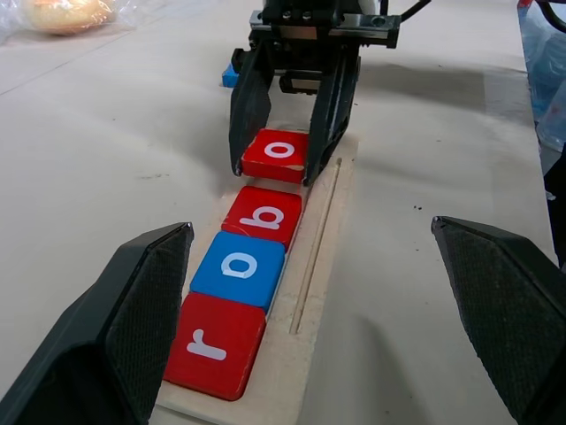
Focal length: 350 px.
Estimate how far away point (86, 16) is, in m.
0.323
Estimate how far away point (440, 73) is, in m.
0.273
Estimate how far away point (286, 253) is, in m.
0.133
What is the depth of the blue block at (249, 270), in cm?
12.9
